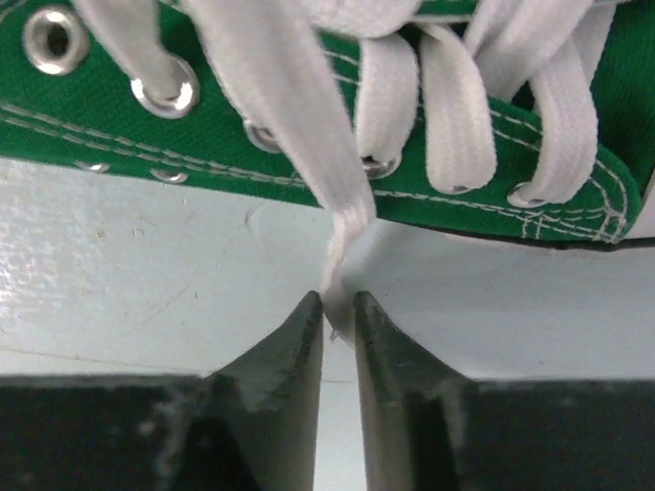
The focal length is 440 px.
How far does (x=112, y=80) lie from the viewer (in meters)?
0.066

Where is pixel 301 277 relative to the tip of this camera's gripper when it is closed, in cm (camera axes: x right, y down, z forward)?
(-1.2, -0.7, 0.1)

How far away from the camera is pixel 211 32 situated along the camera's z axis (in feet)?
0.190

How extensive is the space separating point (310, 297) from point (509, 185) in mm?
71

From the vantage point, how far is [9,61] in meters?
0.067

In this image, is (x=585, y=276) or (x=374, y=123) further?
(x=585, y=276)

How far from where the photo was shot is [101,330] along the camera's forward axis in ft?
0.544

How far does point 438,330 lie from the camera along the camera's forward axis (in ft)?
0.507

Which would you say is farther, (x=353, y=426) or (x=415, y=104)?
(x=353, y=426)

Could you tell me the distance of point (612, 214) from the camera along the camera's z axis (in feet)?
0.290

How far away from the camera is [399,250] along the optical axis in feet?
0.470

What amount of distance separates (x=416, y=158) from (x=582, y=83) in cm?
3.0

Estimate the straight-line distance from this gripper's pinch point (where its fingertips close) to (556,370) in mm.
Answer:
85

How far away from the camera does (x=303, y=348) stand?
3.73 inches

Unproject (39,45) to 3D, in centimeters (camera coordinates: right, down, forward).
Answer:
(-4.3, -3.0, 6.6)

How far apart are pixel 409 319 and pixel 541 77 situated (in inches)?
3.86

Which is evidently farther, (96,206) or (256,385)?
(96,206)

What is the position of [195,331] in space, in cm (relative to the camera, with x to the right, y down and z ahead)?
(-4.8, 3.2, 16.3)

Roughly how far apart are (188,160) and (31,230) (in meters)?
0.107

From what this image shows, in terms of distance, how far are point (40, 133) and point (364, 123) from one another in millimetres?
53

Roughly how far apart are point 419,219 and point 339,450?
124 millimetres

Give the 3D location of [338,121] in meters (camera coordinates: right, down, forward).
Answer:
(0.002, -0.019, 0.069)

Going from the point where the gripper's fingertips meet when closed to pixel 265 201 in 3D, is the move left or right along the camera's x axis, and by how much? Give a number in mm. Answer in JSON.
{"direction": "left", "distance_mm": 23}

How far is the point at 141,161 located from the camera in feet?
0.255

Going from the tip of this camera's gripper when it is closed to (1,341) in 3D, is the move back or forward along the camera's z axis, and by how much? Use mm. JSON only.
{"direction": "forward", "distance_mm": 22}

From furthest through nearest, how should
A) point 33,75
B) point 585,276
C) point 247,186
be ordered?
point 585,276
point 247,186
point 33,75

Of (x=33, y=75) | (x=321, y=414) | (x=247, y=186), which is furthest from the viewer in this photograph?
(x=321, y=414)
